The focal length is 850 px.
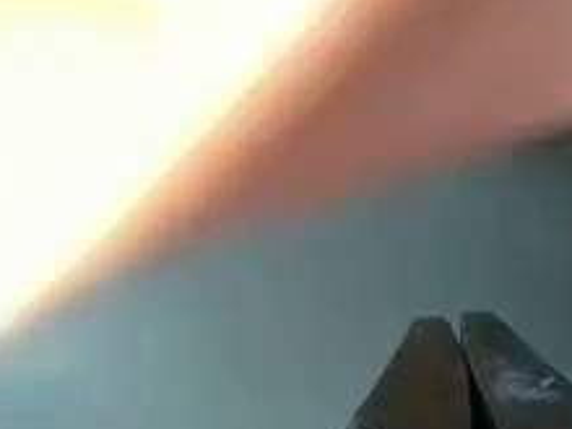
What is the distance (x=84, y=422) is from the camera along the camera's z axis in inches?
7.65

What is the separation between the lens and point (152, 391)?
0.601ft

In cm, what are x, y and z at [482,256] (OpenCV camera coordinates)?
(3.4, 0.7, 14.1)

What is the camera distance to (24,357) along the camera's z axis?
0.204m

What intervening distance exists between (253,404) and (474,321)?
78 mm

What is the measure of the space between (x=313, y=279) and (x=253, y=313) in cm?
1.6

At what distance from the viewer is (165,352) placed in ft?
0.592

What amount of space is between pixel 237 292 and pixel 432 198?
0.152 feet

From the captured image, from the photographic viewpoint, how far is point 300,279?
6.34 inches

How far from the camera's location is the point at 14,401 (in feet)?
0.680

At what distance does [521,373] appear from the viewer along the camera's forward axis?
0.084 meters

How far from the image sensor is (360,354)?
0.506ft

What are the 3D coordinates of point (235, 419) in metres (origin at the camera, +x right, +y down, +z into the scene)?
(-0.010, 0.041, 0.171)

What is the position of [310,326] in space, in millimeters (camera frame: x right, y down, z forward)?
(5, 21, 160)

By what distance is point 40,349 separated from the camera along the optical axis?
7.92 inches

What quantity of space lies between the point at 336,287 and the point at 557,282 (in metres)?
0.042
